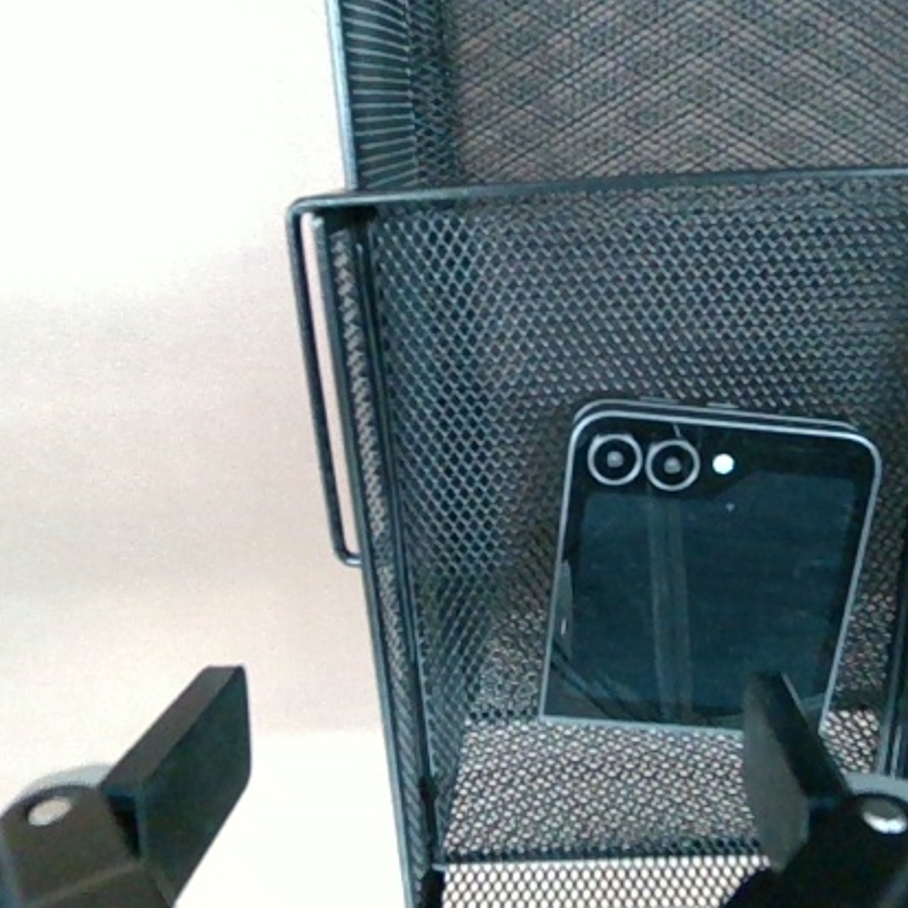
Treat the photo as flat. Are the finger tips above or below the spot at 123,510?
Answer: below
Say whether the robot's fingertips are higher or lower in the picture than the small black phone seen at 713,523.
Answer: lower
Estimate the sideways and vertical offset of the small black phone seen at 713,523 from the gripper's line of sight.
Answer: 1.9 inches right, 0.8 inches up
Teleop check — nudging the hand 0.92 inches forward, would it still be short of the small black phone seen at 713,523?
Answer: yes
